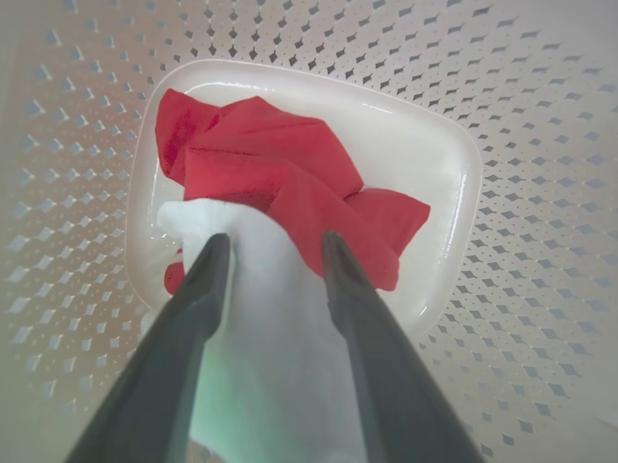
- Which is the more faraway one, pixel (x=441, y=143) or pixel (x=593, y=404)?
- pixel (x=441, y=143)
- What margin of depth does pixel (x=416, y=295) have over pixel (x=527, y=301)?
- 2.4 inches
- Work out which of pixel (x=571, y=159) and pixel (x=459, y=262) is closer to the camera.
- pixel (x=571, y=159)
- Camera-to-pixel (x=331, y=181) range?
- 7.9 inches
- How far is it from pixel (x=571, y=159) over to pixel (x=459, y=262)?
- 4.3 inches
